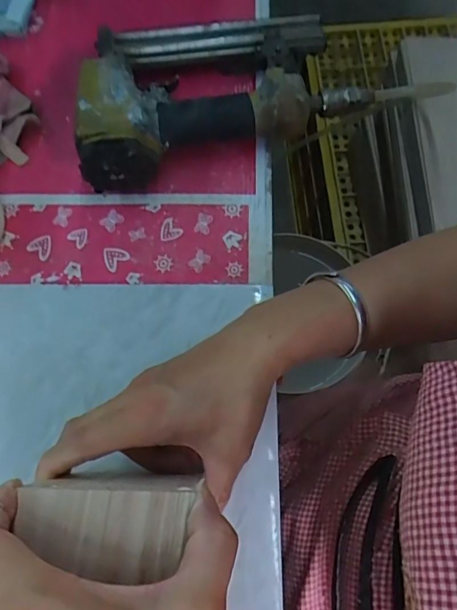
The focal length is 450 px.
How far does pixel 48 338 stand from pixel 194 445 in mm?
159

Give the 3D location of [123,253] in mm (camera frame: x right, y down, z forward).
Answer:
(-90, -44, 387)

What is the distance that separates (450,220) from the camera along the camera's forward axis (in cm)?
74.6

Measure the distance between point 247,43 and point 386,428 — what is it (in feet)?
1.183

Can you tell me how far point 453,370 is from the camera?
0.216 metres

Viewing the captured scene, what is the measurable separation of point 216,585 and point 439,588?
93 mm

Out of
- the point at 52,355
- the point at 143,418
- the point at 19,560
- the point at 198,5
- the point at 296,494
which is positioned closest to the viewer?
the point at 19,560

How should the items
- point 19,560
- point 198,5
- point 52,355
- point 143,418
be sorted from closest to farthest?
point 19,560
point 143,418
point 52,355
point 198,5

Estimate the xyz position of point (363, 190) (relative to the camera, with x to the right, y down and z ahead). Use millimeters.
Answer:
(239, -203, 795)

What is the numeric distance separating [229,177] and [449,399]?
0.896ft

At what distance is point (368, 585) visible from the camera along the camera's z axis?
296mm

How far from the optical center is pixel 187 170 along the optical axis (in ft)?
1.304

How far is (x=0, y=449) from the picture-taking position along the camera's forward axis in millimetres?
336

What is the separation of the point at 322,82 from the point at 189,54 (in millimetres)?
621

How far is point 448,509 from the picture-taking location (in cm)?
19.1

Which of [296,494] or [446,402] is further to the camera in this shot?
[296,494]

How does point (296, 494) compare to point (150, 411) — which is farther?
point (296, 494)

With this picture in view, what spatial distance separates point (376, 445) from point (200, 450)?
0.513 ft

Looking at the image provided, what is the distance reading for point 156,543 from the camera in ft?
0.702

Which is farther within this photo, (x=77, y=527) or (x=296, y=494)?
(x=296, y=494)

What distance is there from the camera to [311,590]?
346mm

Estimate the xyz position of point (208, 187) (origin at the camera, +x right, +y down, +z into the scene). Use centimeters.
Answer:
(-1.8, -10.6, 40.8)

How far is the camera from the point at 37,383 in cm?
34.8
